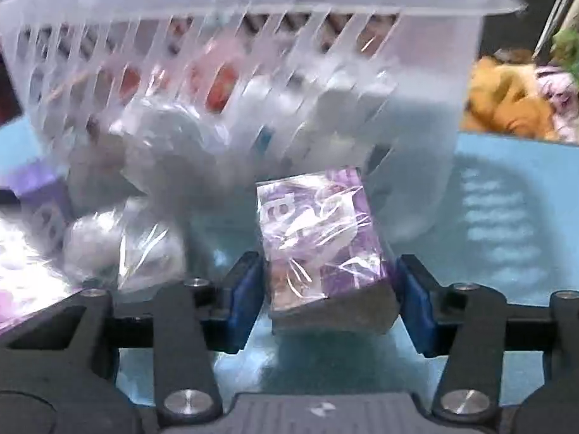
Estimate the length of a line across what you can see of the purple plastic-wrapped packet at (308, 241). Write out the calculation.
True span ≈ 3.2 cm
Edge pixels: (264, 252), (373, 225)
Span in the image = √((373 - 264)² + (252 - 225)²) = 112 px
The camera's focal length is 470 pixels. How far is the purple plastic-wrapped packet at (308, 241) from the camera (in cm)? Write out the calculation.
Distance from the camera = focal length × true span / span in the image = 470 × 3.2 / 112 = 13.4 cm
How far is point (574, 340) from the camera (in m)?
0.069
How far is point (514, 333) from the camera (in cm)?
8.2
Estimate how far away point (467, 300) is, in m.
0.091
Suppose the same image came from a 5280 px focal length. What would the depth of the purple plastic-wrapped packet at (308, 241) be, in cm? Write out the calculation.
Distance from the camera = focal length × true span / span in the image = 5280 × 3.2 / 112 = 150.9 cm
